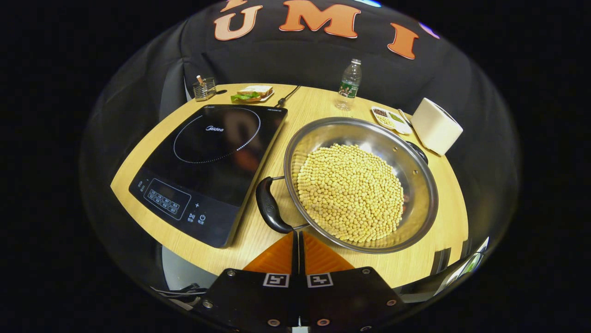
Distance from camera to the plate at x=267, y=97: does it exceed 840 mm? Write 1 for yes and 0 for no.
0

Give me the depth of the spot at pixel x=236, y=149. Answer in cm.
Its depth is about 23.6 cm.

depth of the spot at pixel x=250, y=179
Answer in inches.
8.0 in from the camera.

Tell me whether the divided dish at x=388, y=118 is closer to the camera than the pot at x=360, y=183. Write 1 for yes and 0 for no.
0

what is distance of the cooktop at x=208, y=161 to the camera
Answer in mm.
That's 214 mm.

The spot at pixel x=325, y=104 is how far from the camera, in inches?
The depth is 19.3 in.

